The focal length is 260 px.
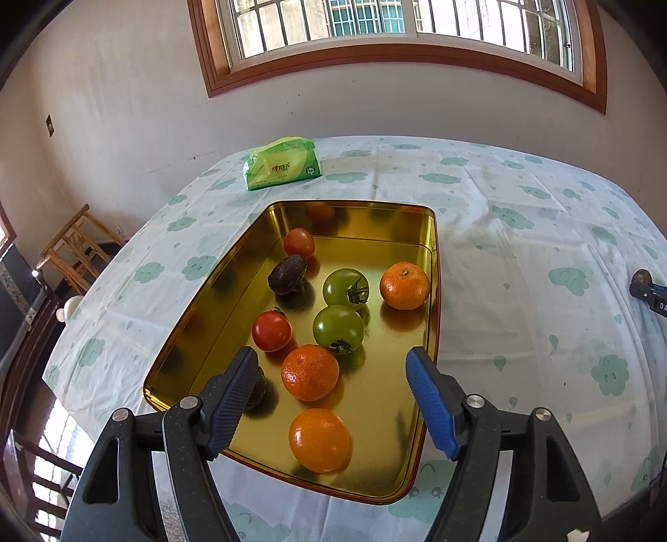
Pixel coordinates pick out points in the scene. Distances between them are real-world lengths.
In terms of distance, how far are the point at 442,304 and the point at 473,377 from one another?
0.232 feet

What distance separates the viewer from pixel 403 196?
1.119ft

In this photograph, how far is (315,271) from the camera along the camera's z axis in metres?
0.255

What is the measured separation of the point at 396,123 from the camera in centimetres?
70.9

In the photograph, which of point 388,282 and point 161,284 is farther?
point 161,284

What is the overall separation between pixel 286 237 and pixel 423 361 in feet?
0.646

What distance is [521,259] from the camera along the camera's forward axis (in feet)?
0.747

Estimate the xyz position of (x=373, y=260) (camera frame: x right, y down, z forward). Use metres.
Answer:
(0.042, -0.023, 0.255)

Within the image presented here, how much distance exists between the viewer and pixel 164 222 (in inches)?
16.39

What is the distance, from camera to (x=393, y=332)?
19.6cm

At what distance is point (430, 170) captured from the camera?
39.9 cm

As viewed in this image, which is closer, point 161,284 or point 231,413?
point 231,413

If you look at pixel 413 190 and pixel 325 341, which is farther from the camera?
pixel 413 190

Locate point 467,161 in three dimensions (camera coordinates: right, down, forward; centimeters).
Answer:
(27.2, -24.7, 42.4)

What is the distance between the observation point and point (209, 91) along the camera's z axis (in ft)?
2.312

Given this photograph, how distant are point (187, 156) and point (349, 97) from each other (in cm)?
77.6

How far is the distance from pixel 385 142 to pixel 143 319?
587 mm

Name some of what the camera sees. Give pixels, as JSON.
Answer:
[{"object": "gold tray", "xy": [432, 249]}]
